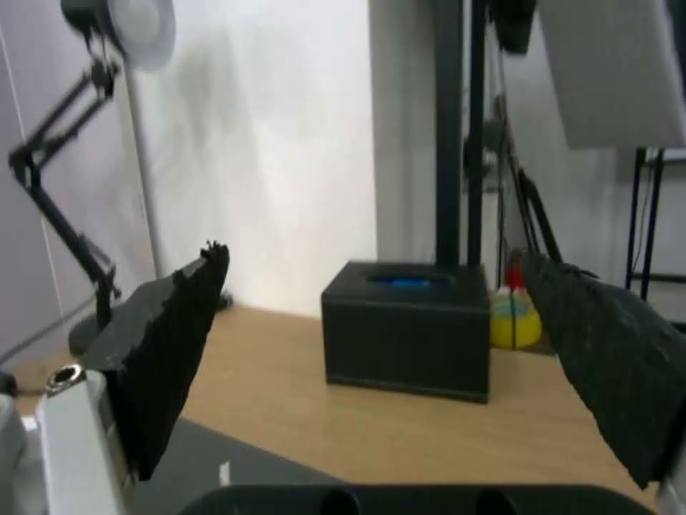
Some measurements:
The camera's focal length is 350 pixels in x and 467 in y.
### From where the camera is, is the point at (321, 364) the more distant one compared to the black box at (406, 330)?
yes

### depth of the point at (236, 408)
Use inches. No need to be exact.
17 inches

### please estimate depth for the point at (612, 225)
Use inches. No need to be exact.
88 inches

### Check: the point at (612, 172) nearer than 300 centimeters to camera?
yes

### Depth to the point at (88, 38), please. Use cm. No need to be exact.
52 centimeters

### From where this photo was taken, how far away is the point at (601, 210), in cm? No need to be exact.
223 centimeters

